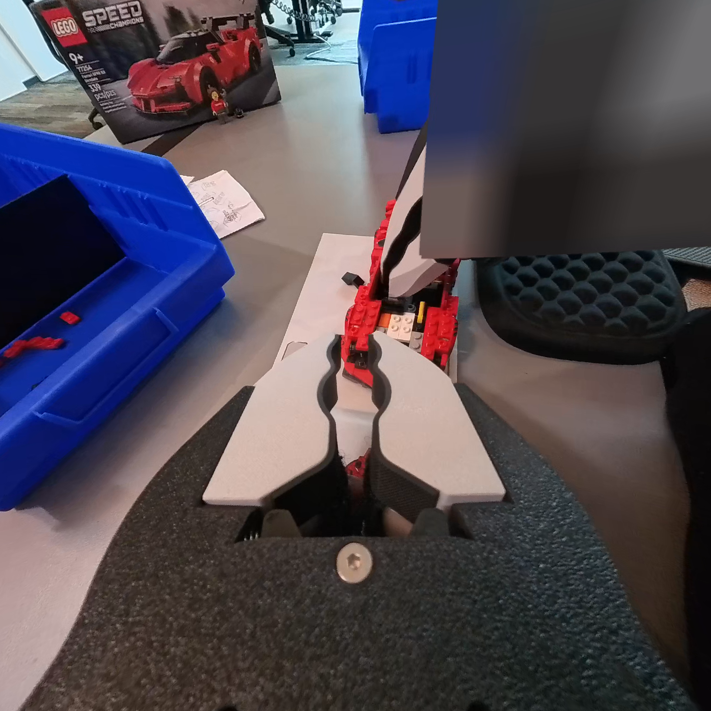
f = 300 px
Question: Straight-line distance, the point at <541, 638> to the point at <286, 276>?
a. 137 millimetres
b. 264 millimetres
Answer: b. 264 millimetres

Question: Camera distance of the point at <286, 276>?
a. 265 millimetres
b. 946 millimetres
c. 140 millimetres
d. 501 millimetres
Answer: a. 265 millimetres

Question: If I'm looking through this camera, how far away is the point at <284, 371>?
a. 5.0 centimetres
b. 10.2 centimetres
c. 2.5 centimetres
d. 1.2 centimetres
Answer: b. 10.2 centimetres

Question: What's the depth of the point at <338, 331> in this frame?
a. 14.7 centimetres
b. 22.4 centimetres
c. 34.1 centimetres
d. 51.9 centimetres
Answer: b. 22.4 centimetres

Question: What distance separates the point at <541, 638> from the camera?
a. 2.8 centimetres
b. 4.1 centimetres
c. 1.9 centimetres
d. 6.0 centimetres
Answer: b. 4.1 centimetres

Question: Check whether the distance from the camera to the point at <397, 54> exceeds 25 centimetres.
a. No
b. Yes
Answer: b. Yes

